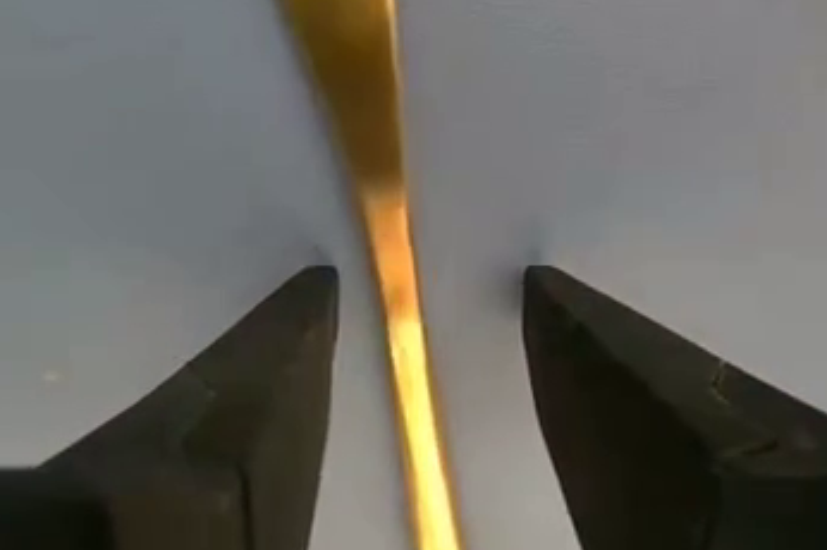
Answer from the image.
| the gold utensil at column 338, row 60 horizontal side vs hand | left |
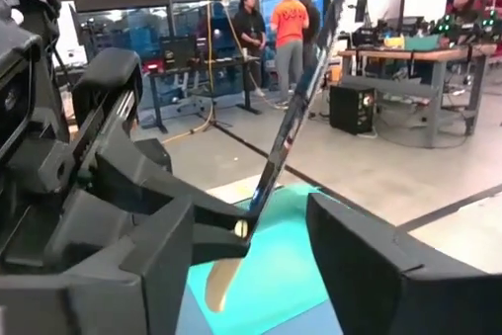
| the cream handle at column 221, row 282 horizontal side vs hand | left |
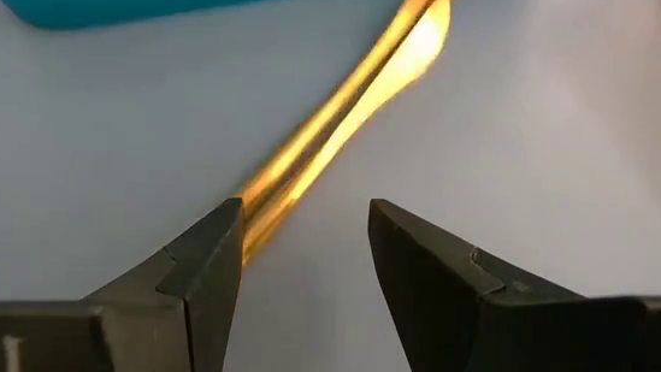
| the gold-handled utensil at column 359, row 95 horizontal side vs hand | right |
